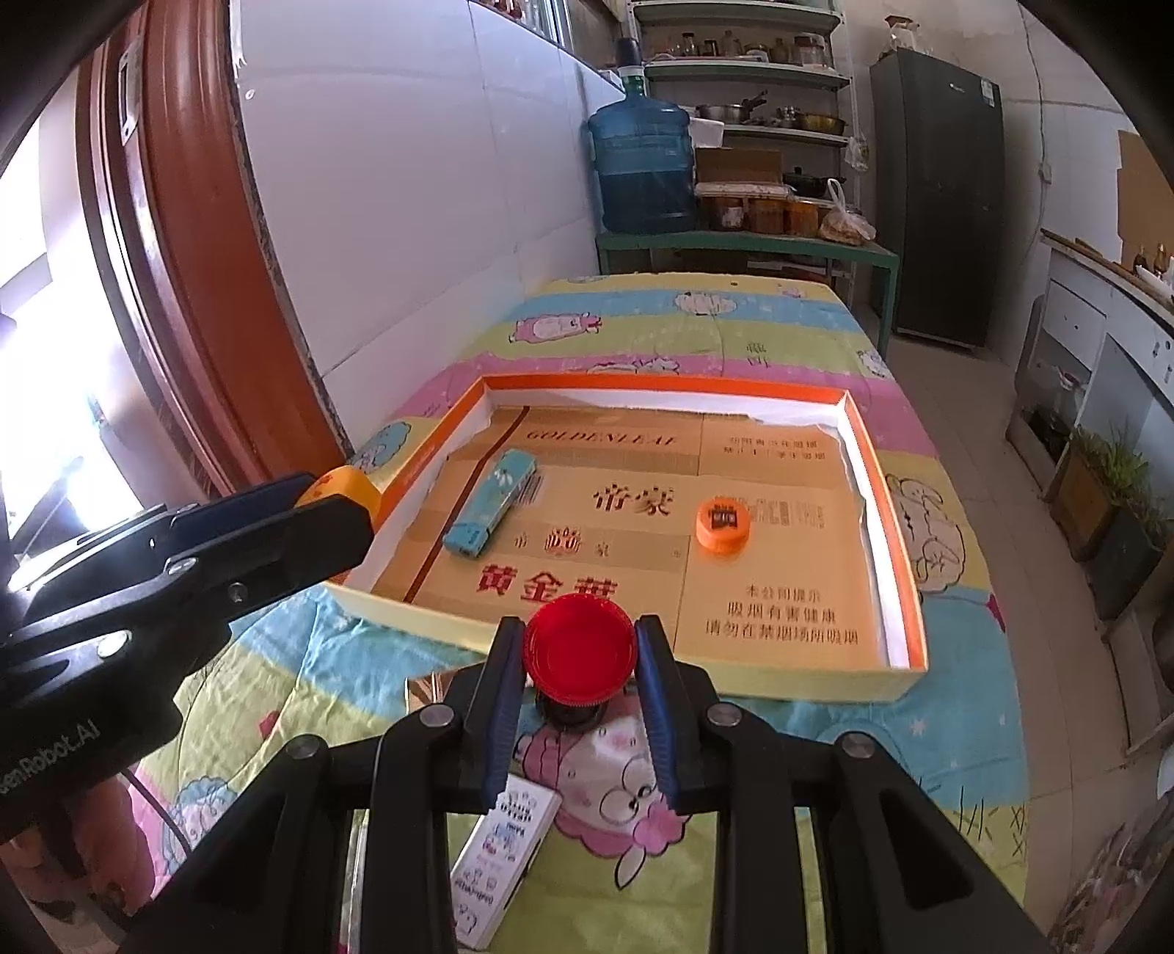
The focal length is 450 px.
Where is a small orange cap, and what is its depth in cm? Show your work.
Location: (725, 525)
Opposite edges: (694, 524), (750, 531)
Apparent size = sqrt((750 - 694)^2 + (531 - 524)^2) = 56 px
Real size ≈ 3.0 cm
Depth = focal length * real size / apparent size = 450 * 3.0 / 56 = 24.1 cm
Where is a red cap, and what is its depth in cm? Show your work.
Location: (580, 646)
Opposite edges: (580, 593), (580, 707)
Apparent size = 707 - 593 = 114 px
Real size ≈ 3.0 cm
Depth = focal length * real size / apparent size = 450 * 3.0 / 114 = 11.8 cm
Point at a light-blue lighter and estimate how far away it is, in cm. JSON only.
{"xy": [489, 513], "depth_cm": 26.2}
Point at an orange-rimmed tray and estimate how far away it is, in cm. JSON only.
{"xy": [902, 580], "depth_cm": 17.4}
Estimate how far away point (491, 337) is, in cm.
53.7
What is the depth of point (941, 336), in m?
1.52
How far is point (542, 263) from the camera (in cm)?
73.3
